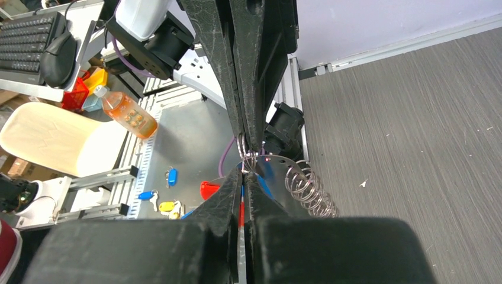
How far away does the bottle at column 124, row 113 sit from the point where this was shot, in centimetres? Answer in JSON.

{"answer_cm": 72}

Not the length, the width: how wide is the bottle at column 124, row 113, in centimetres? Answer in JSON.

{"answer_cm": 8}

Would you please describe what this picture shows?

A black gripper reaches over a grey work surface with a bottle and small colourful items on it, with a keyboard and mouse off to one side and a grey floor on the other.

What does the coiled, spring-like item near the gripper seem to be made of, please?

Metal wire, by the look of it.

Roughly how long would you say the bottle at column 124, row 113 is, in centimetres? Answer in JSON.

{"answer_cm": 20}

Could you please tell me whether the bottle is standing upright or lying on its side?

The bottle appears to be lying on its side.

